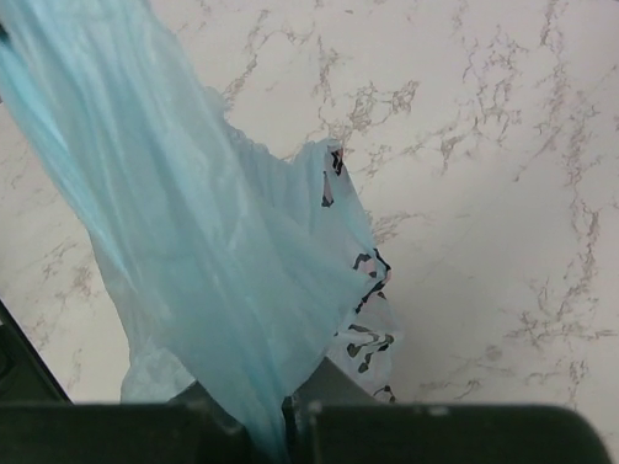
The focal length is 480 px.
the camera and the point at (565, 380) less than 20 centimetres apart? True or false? false
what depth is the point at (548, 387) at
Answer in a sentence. The point at (548, 387) is at a depth of 38 centimetres.
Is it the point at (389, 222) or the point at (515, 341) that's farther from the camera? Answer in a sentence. Of the point at (389, 222) and the point at (515, 341), the one with the larger depth is the point at (389, 222).
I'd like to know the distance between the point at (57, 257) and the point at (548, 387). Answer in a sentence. The segment joining the point at (57, 257) and the point at (548, 387) has a length of 48 centimetres.
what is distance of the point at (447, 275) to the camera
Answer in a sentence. Seen from the camera, the point at (447, 275) lies at a depth of 43 centimetres.
